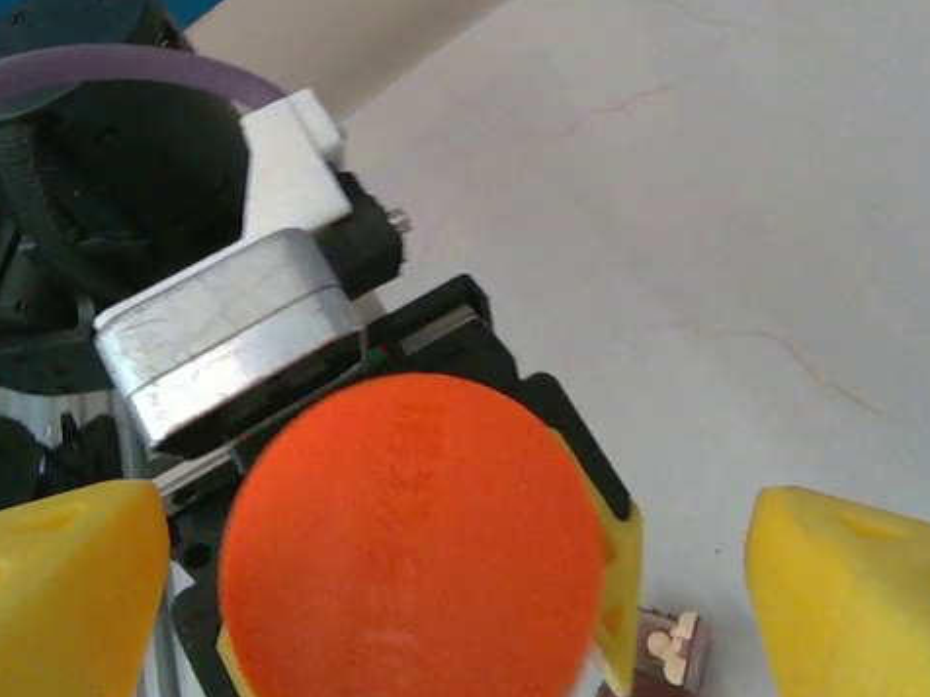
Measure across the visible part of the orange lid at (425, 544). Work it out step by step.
Actual span ~ 4.7 cm
Edges: (223, 544), (598, 544)
Apparent span = 598 - 223 = 375 px
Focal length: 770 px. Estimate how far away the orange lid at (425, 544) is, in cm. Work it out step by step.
Distance from the camera = focal length * actual span / apparent span = 770 * 4.7 / 375 = 9.7 cm
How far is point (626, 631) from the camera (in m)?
0.17
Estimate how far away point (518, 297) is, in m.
0.51
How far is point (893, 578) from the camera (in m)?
0.07
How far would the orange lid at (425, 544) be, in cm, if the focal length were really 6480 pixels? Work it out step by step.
Distance from the camera = focal length * actual span / apparent span = 6480 * 4.7 / 375 = 81.2 cm
